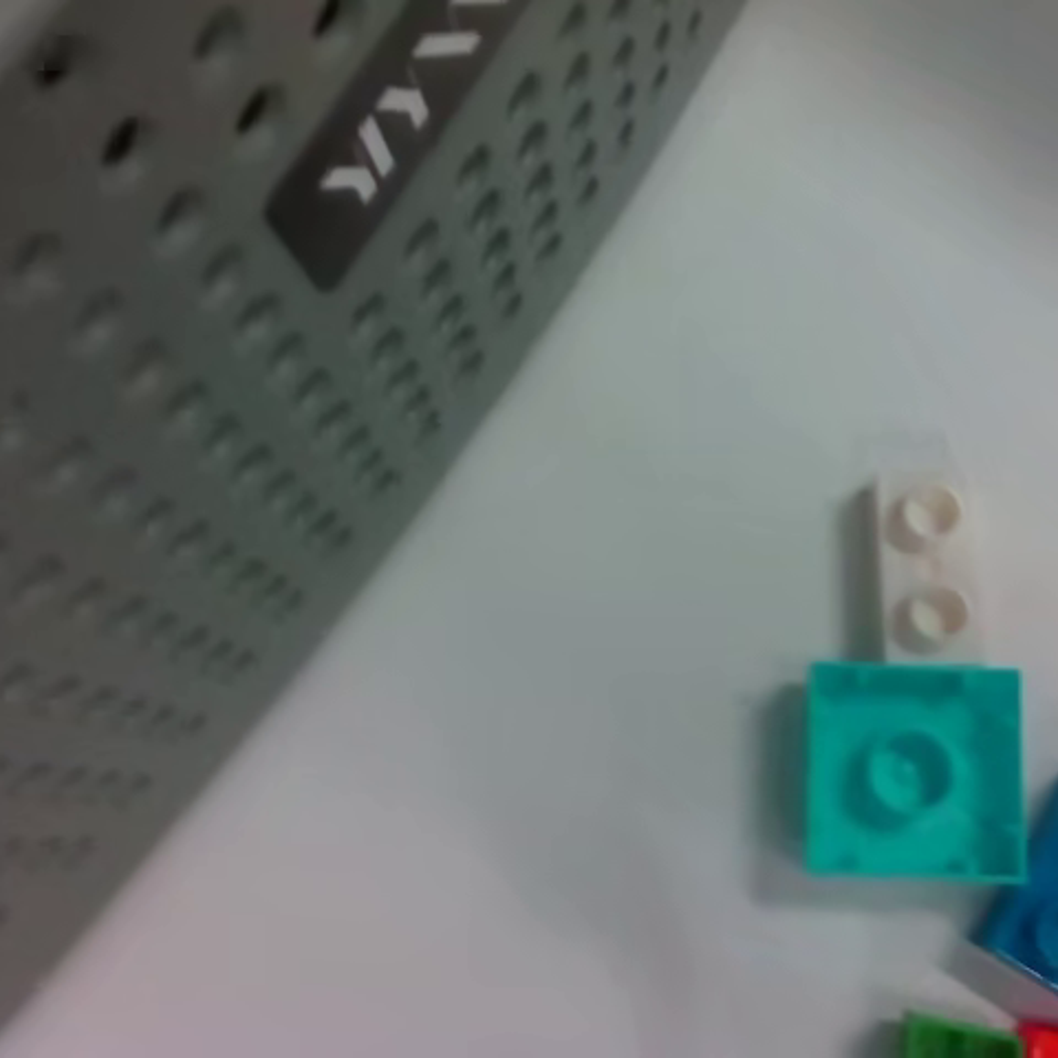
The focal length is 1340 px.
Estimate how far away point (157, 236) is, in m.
0.104
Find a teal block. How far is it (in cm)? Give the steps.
Pixel: (913, 772)
Opposite edges: (808, 771), (1022, 775)
Span in the image = √((1022 − 808)² + (775 − 771)²) = 214 px
Real span ≈ 3.2 cm
Distance = focal length × real span ÷ span in the image = 1340 × 3.2 ÷ 214 = 20.0 cm
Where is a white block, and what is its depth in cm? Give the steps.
Pixel: (924, 519)
Opposite edges: (921, 472), (933, 662)
Span in the image = √((933 − 921)² + (662 − 472)²) = 190 px
Real span ≈ 3.1 cm
Distance = focal length × real span ÷ span in the image = 1340 × 3.1 ÷ 190 = 21.9 cm
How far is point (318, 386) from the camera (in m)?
0.146
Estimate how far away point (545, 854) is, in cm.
21.1
